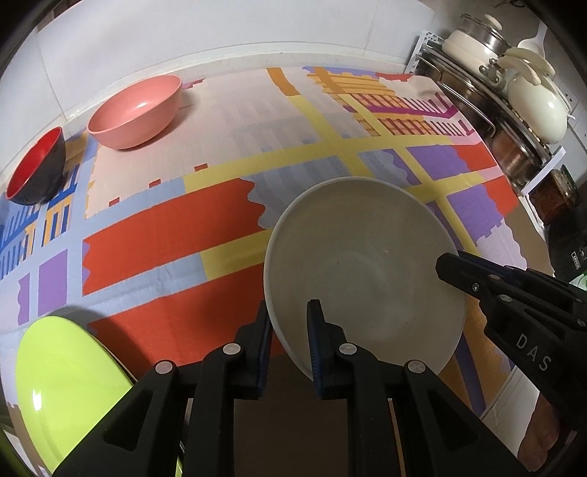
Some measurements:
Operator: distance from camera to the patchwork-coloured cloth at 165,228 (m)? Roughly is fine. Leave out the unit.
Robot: 0.16
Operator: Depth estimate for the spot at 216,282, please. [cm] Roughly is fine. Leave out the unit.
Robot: 15
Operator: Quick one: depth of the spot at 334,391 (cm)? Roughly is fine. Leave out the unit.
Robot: 6
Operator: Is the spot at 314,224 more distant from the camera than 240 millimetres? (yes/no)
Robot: No.
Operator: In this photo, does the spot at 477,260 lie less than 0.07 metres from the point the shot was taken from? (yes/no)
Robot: No.
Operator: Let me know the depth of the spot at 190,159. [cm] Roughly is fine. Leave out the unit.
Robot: 20
